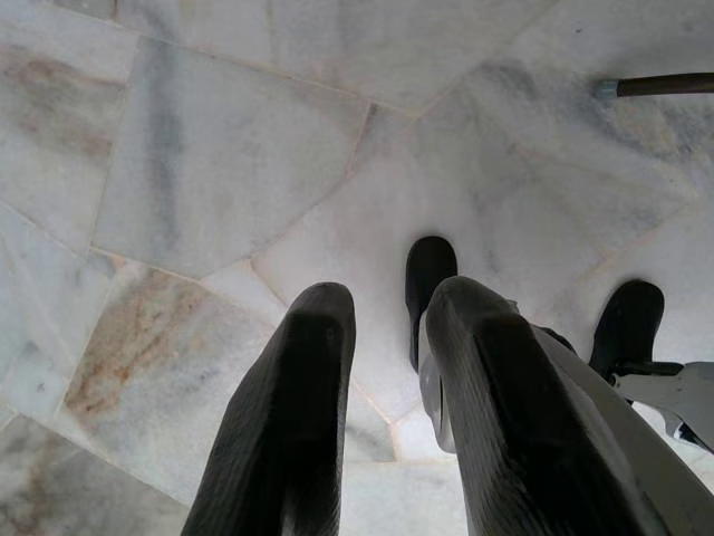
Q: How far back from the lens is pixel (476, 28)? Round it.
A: 62cm
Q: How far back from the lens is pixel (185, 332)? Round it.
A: 70cm
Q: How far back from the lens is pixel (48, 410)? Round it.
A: 73cm
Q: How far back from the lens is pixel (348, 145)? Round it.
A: 65cm
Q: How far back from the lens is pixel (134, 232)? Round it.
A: 69cm
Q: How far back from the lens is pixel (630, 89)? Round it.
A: 58cm
